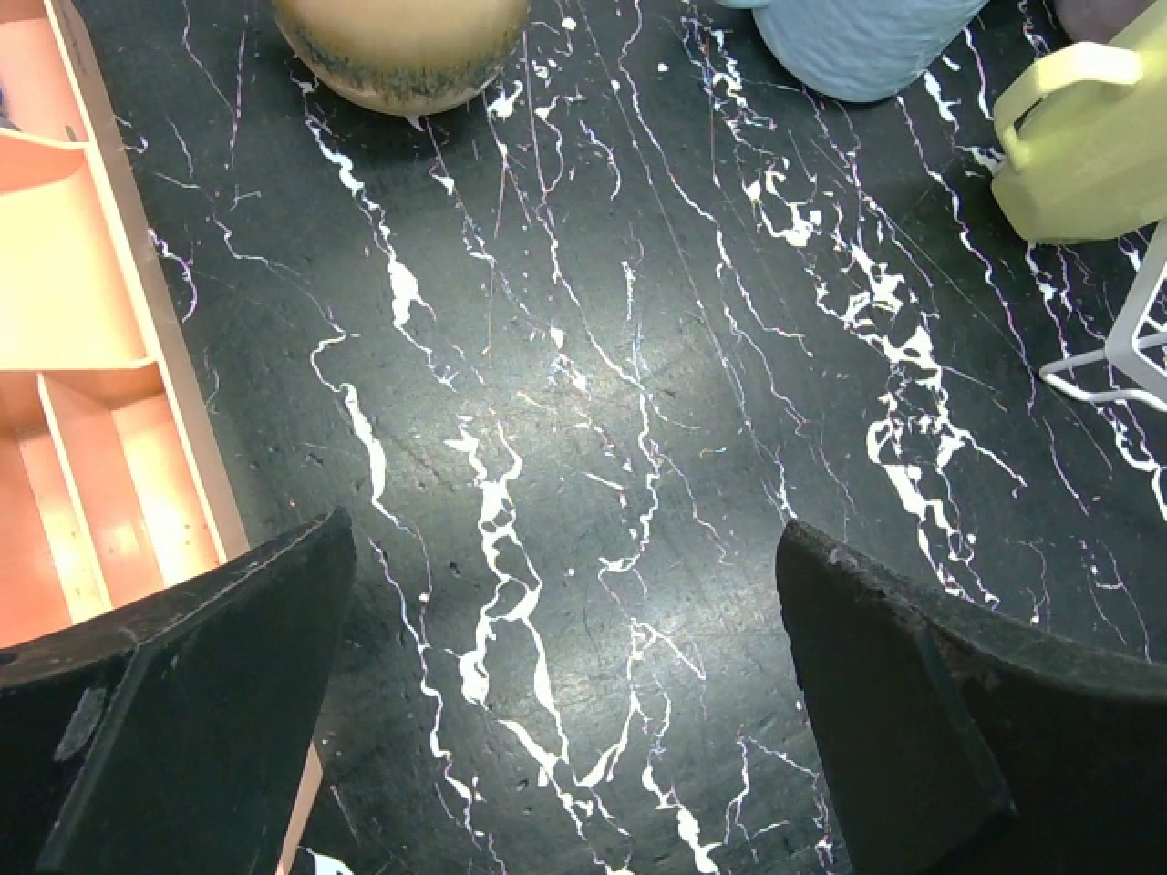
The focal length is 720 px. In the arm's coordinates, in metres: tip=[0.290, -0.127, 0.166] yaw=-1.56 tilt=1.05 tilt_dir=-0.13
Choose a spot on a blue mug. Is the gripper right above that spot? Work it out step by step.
Blue mug: pixel (857, 50)
Spot straight below the gripper: (480, 545)
Gap right in the picture ≈ 0.162 m
Gap up in the picture ≈ 0.225 m
Picture right, in the arm's axes = (cos(yaw), sin(yaw)) = (cos(-1.56), sin(-1.56)) = (0.011, -1.000)
Picture up, in the arm's axes = (-sin(yaw), cos(yaw)) = (1.000, 0.011)
Move = gap right × picture right + gap up × picture up = 0.162 × (0.011, -1.000) + 0.225 × (1.000, 0.011) = (0.227, -0.160) m
New position = tip + move = (0.290, -0.127) + (0.227, -0.160) = (0.517, -0.287) m
Length of the move = √(0.227² + (-0.160)²) = 0.278 m
Lined up (within 0.02 m)? 0.278 ≥ 0.02, so no
